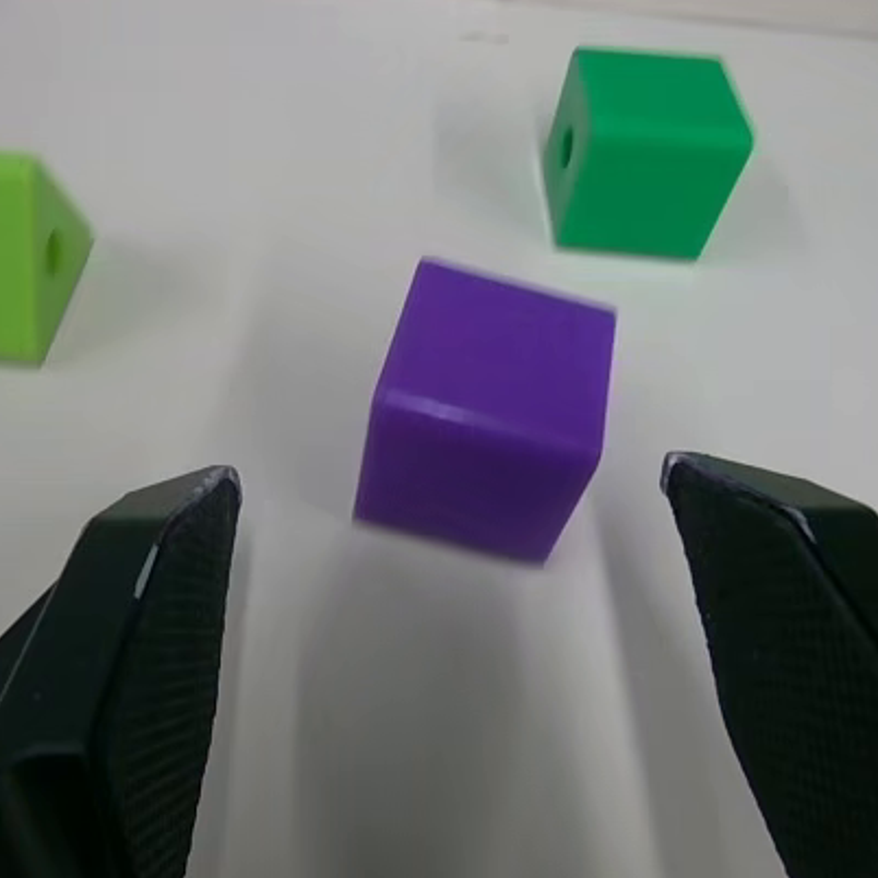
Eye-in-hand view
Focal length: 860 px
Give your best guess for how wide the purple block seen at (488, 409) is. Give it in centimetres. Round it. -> 3 cm.
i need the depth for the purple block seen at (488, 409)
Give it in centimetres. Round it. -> 11 cm.
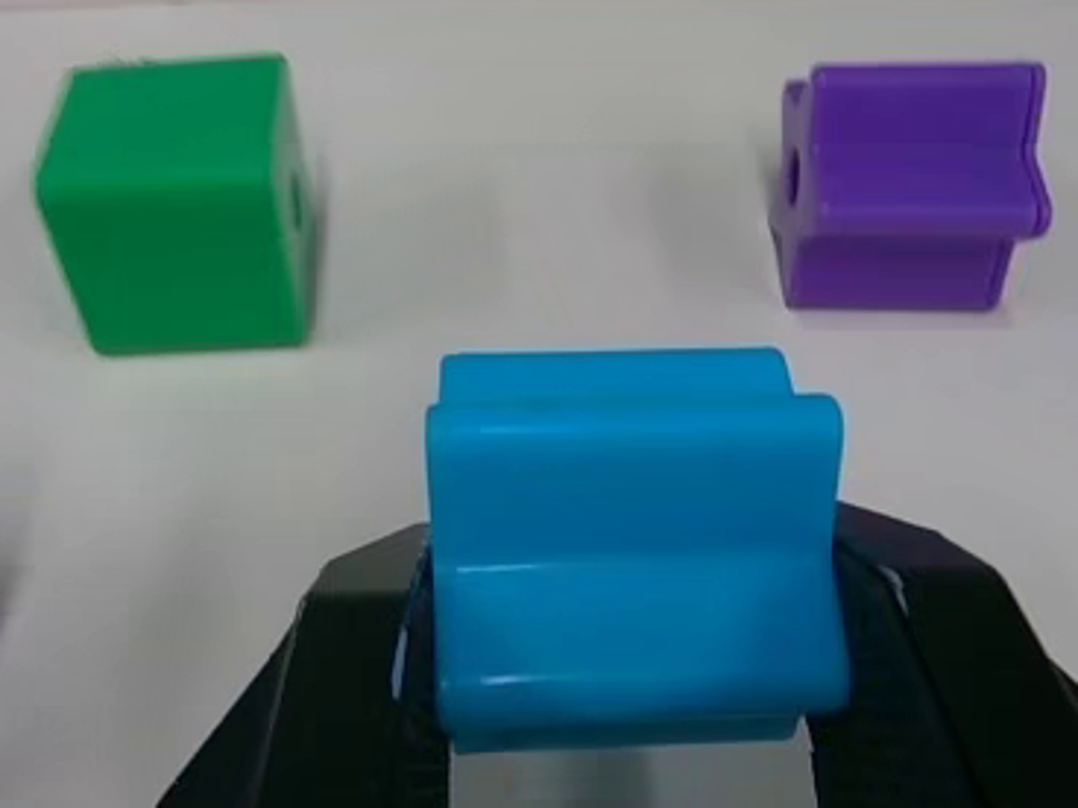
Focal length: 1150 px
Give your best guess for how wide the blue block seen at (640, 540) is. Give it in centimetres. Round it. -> 3 cm.
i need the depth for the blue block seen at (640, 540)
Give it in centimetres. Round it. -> 9 cm.
